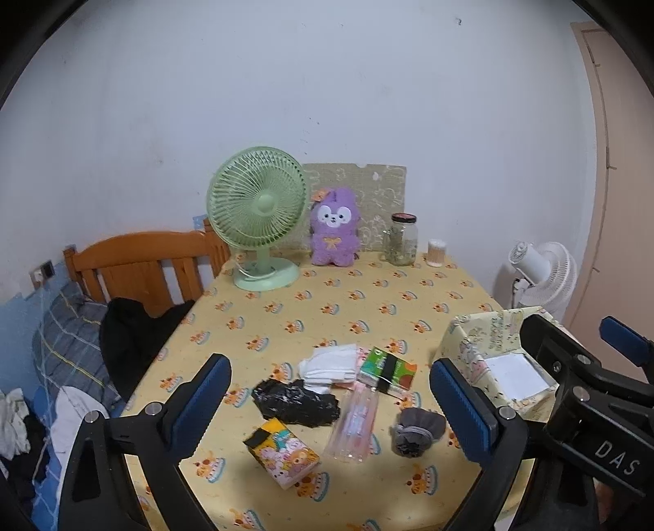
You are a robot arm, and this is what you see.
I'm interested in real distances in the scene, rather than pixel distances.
How far is the point at (195, 94) to the point at (451, 183)? A rough figure will do. Write numbers in words. eighty-eight centimetres
Need depth of the point at (287, 342) from the camera. A rough figure will do. Write numbers in words. forty-two centimetres
I'm wondering how far the point at (128, 288) is from the point at (200, 147). A rough figure will do. Write numbers in words. sixty-four centimetres
Tell me which of the point at (195, 94) and the point at (128, 288) is more distant from the lens. the point at (128, 288)
